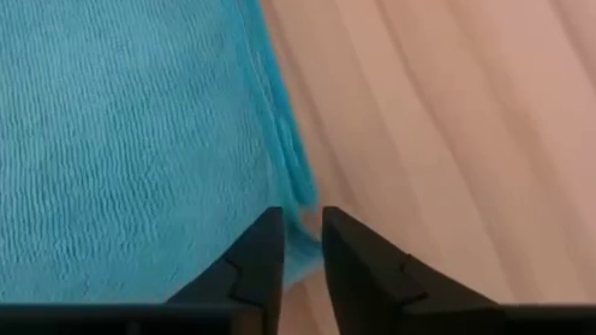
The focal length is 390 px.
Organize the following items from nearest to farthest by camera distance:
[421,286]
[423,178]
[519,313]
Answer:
1. [519,313]
2. [421,286]
3. [423,178]

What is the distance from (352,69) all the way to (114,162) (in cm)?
9.5

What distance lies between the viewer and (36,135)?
0.146m

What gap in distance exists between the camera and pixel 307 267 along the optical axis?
0.130 metres

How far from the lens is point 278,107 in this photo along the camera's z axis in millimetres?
140

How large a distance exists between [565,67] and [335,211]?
9.6 centimetres

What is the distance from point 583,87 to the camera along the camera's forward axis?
0.440 feet

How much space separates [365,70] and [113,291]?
0.120 metres

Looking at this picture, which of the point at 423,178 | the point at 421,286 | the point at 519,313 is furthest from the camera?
the point at 423,178

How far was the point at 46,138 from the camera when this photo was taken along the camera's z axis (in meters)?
0.146

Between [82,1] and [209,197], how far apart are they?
0.095 m

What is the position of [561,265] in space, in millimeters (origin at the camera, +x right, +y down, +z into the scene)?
(83, 31, 129)

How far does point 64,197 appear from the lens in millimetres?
142

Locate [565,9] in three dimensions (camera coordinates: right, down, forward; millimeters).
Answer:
(92, -55, 137)

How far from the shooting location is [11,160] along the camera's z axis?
0.145m

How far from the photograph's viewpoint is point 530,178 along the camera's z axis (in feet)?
0.434

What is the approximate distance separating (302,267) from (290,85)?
6.4cm

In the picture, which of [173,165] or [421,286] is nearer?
[421,286]

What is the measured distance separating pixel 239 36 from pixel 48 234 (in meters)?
0.104

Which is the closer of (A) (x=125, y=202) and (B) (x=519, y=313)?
(B) (x=519, y=313)

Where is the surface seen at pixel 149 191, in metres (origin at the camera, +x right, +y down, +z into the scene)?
(-0.054, 0.009, 0.140)

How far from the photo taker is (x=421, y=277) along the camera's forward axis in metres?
0.069

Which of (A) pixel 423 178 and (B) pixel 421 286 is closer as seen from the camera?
(B) pixel 421 286
